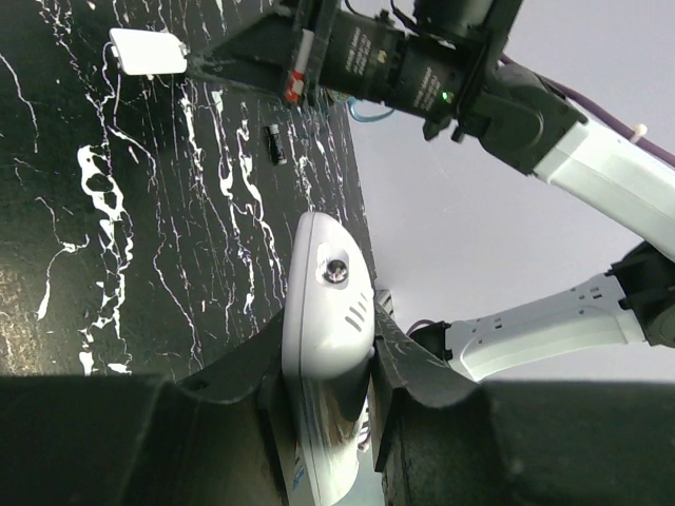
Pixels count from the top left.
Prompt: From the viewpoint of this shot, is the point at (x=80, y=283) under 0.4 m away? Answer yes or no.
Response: yes

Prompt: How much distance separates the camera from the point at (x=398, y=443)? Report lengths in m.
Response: 0.070 m, roughly.

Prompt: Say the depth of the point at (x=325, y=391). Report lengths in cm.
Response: 8.8 cm from the camera.

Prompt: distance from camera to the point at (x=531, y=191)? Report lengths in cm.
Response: Roughly 74.0 cm from the viewpoint.

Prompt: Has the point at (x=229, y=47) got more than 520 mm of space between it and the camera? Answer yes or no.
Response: no

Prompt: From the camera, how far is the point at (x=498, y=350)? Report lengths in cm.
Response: It's about 45.9 cm away.

